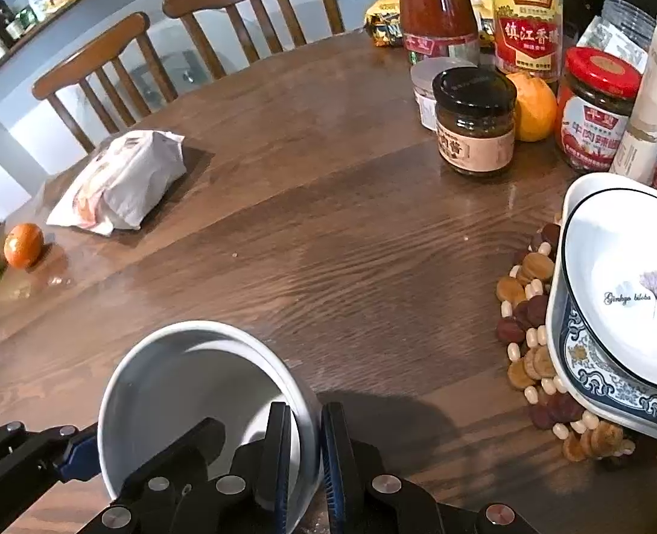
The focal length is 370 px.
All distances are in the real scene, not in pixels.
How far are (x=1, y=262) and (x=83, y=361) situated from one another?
0.365 metres

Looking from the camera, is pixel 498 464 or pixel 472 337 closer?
pixel 498 464

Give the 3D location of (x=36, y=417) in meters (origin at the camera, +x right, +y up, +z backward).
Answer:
(-0.267, -0.129, -0.242)

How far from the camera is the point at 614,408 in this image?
125 millimetres

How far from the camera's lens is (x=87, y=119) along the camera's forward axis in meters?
1.104

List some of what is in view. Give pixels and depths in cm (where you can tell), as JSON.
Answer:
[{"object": "blue-patterned square dish", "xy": [637, 393]}, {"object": "beaded mat", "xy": [534, 326], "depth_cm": 17.1}, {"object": "white round plate", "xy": [649, 290]}, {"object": "snack bag", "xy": [124, 181], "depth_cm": 30.3}]

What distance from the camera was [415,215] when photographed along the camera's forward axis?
0.261 metres

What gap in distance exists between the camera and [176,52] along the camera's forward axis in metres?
1.096

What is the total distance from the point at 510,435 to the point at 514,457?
0.039 feet

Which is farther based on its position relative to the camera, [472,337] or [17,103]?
[17,103]

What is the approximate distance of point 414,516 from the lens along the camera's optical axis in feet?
0.209

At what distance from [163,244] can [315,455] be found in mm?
272

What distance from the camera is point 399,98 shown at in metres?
0.355

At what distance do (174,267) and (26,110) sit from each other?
1392 millimetres

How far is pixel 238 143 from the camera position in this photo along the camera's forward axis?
376mm

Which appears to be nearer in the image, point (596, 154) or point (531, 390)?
point (531, 390)

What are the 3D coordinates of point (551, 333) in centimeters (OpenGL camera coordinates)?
(10.0, -2.6, -14.3)

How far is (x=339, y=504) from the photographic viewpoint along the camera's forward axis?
0.228 feet
